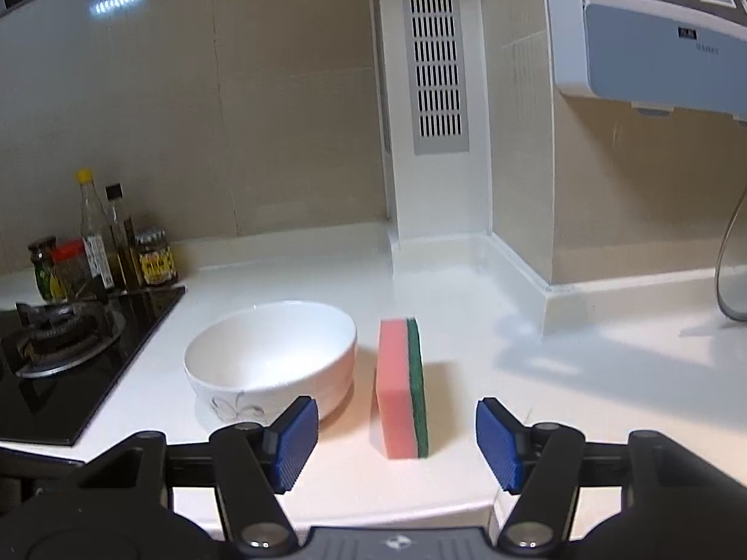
Question: With x increasing to the right across the image, is the x-coordinate of the gas burner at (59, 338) greater than that of the sponge?
[A] yes [B] no
Answer: B

Question: If you number the objects in this photo along a horizontal line so that the sponge gets a larger number than the gas burner, do you start counting from the right or left?
[A] right [B] left
Answer: B

Question: Sorting items by how far they are from the camera, closest first, does the sponge come after the gas burner?
[A] no [B] yes
Answer: A

